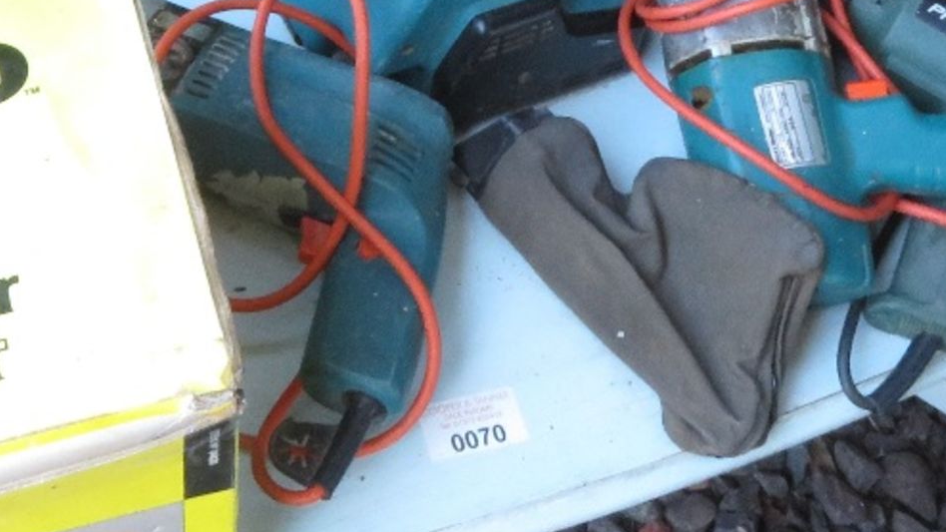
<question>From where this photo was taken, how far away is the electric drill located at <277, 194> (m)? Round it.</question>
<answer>0.85 m.</answer>
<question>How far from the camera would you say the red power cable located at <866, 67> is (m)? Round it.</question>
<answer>0.90 m.</answer>
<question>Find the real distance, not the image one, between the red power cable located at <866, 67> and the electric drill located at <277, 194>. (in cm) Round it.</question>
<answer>28 cm.</answer>
